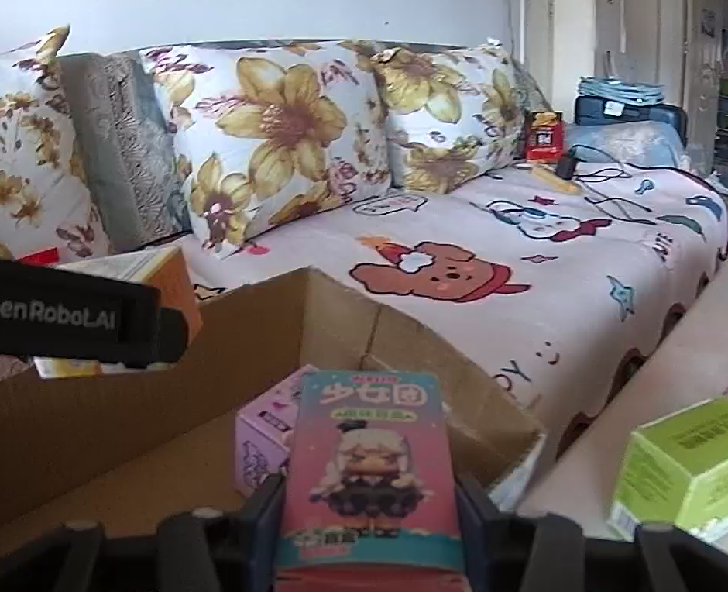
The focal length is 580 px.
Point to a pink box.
[261, 443]

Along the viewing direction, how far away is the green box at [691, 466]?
It's about 0.23 m away.

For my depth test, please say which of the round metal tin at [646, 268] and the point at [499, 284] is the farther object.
I can't see the round metal tin here.

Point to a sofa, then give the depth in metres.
[530, 243], 1.05 m

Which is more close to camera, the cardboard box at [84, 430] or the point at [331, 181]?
Closer: the cardboard box at [84, 430]

